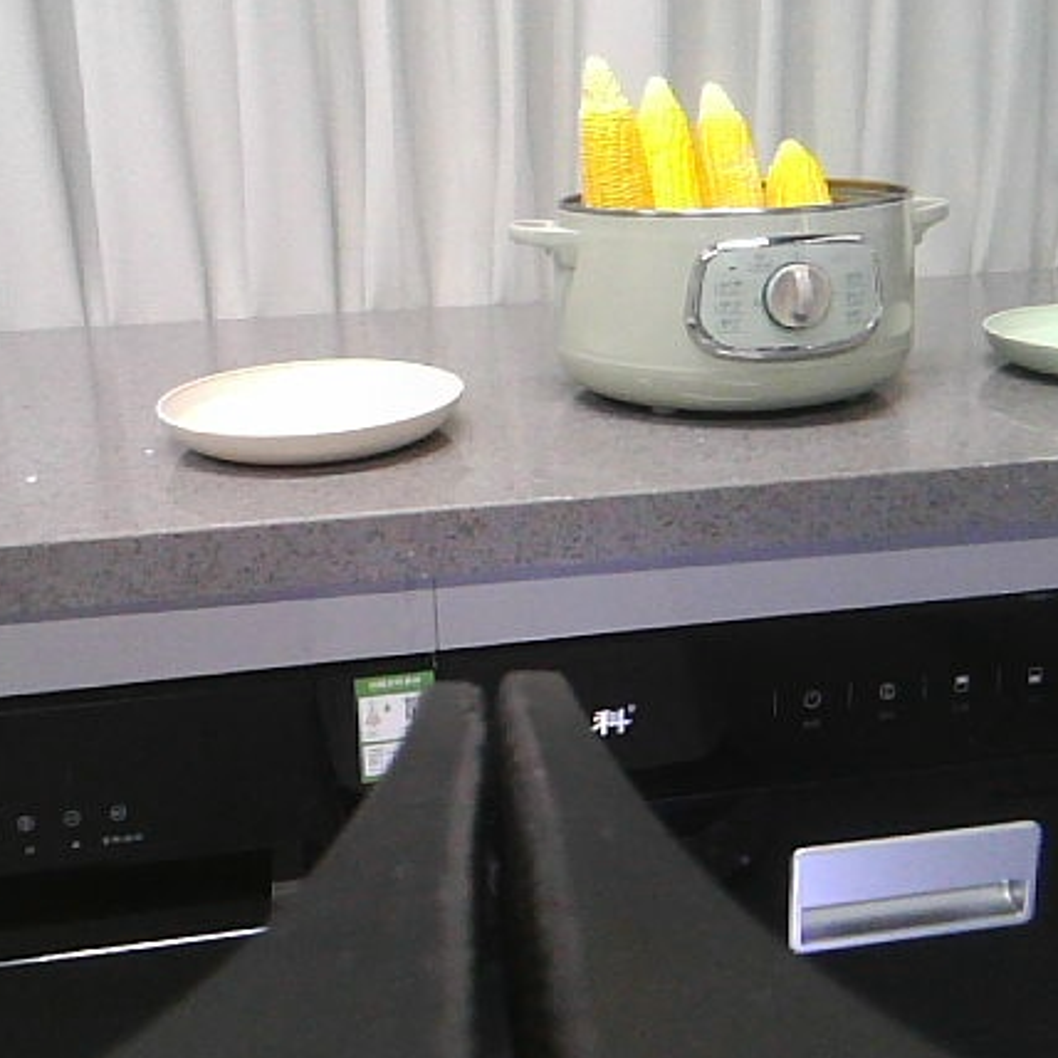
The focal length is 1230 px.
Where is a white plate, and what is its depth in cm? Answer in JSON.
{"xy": [302, 411], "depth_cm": 82.8}
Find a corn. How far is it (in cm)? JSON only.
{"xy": [616, 181], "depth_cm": 81.1}
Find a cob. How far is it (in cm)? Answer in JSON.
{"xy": [666, 127], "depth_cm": 89.7}
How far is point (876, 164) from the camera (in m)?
1.271
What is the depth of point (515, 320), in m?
1.157
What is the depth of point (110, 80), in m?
1.153
